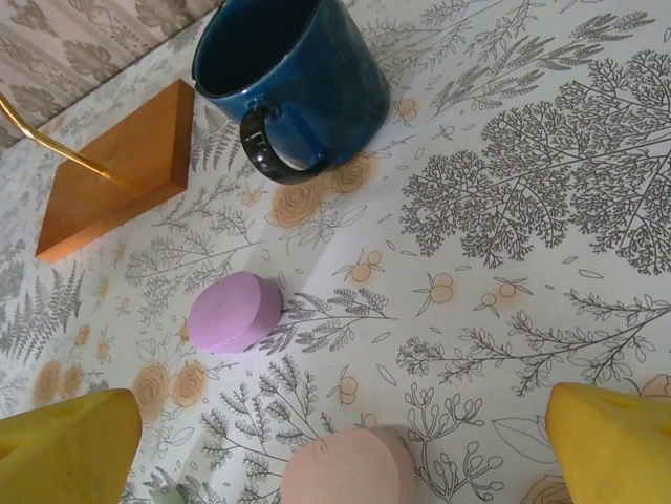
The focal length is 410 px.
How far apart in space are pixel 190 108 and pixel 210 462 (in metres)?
0.303

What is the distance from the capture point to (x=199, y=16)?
0.464m

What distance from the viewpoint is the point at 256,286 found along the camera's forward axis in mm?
232

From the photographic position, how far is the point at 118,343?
0.323 m

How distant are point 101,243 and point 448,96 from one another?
34.3cm

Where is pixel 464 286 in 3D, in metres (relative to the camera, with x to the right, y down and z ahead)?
(0.060, 0.016, 0.195)

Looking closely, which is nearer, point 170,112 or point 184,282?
point 184,282

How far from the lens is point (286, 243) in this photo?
10.43 inches

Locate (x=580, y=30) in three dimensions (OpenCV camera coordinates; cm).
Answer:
(12.4, -11.3, 20.8)

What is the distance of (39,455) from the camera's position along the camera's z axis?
65 millimetres

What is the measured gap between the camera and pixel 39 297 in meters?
0.424

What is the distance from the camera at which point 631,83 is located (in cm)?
18.6

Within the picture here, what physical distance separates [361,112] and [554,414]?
0.615 ft

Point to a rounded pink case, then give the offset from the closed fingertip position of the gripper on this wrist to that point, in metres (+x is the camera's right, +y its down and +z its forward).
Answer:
[351, 466], offset (0.004, 0.052, 0.074)

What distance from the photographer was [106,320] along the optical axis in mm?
344

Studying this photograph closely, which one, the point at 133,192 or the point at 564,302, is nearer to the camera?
the point at 564,302

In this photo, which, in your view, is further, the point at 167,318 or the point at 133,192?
the point at 133,192

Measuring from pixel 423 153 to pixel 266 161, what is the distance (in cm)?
9.1
